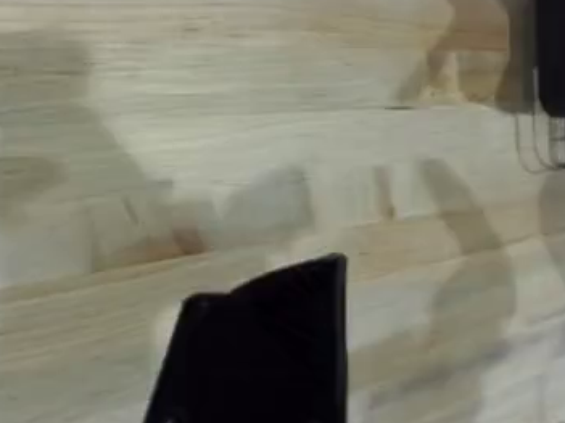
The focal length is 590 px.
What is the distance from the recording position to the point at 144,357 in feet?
1.294

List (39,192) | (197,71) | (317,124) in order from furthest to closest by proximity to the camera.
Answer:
1. (317,124)
2. (197,71)
3. (39,192)

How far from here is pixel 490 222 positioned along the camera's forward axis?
0.535 metres

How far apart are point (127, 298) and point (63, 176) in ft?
0.280

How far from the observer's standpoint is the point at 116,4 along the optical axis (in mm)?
371

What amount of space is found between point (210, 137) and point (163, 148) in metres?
0.032

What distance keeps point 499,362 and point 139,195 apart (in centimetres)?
38.6

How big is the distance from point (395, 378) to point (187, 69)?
0.303 meters

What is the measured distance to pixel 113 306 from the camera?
15.08 inches

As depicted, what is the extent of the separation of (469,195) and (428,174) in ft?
0.174

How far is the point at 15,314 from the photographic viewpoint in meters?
0.358

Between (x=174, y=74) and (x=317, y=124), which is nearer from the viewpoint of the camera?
(x=174, y=74)

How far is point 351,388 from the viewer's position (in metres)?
0.475

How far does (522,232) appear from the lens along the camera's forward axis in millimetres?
558

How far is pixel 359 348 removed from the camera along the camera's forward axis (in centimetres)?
47.6

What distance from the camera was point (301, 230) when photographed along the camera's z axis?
442mm

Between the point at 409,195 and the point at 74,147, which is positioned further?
the point at 409,195

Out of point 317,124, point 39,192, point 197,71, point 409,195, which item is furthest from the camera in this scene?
point 409,195

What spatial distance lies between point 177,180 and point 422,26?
241 mm

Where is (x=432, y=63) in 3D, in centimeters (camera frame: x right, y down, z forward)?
(12.6, -12.5, 48.7)

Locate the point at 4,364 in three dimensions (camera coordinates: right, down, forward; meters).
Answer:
(-0.160, 0.089, 0.357)

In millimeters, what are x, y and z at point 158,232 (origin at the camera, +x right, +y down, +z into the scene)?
(-79, 14, 392)

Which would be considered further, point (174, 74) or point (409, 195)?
point (409, 195)
